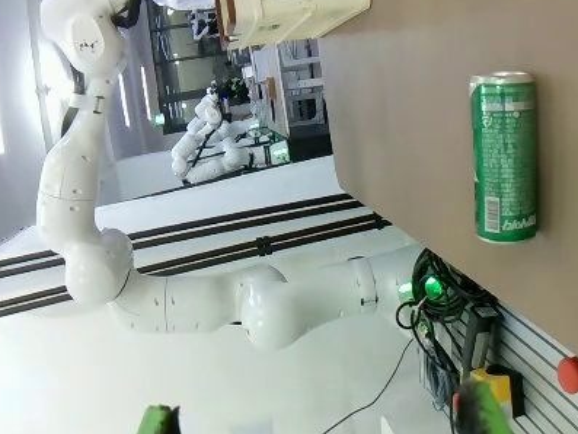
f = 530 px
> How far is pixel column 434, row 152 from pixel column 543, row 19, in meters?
0.27 meters
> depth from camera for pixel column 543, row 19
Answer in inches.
Depth: 14 inches.
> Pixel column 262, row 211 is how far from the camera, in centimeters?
172 centimeters or so.
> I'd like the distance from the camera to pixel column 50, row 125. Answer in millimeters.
About 3880 millimeters.
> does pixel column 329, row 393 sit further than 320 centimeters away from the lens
No
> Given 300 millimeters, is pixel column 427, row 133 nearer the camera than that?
No
